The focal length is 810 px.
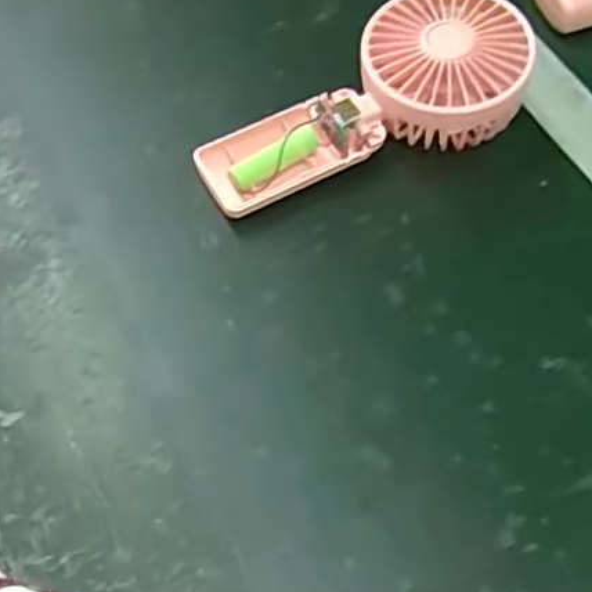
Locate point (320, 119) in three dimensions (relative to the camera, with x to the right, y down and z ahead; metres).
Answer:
(0.012, -0.091, 0.420)

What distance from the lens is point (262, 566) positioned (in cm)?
32.5

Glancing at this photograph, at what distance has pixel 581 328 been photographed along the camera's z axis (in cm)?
39.3

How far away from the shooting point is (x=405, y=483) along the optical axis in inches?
13.64

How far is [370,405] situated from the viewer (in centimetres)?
36.4

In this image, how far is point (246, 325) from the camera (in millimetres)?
385

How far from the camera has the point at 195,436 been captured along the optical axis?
356mm

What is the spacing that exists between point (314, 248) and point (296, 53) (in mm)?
137

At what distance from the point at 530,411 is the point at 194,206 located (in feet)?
0.631

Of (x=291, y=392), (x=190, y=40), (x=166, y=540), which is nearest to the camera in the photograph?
(x=166, y=540)

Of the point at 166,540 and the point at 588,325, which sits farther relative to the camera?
the point at 588,325

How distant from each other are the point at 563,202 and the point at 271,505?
222 mm

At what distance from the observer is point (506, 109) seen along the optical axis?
1.384ft

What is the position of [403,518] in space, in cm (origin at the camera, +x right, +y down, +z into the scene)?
(4.5, 9.3, 33.9)

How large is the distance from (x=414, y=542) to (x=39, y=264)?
218mm

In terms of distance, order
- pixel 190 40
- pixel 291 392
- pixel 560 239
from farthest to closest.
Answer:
1. pixel 190 40
2. pixel 560 239
3. pixel 291 392

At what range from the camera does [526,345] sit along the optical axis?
385 millimetres

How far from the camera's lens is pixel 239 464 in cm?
35.0

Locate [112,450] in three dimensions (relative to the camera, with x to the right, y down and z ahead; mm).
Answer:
(-79, 66, 349)

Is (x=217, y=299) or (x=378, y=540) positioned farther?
(x=217, y=299)

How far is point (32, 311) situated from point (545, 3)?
36.9 cm

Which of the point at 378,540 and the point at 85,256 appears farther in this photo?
the point at 85,256

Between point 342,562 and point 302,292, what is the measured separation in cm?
12.9
